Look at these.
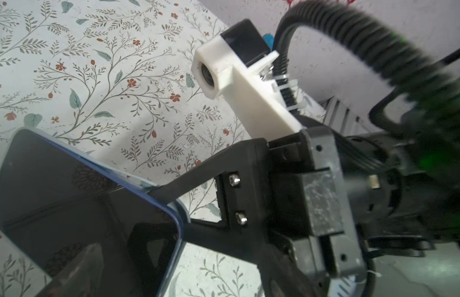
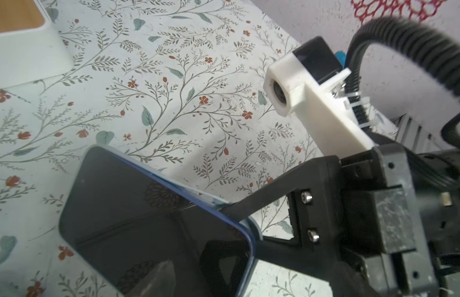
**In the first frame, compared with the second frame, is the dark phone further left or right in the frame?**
left

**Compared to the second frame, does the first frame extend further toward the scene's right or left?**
right

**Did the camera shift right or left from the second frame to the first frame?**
right

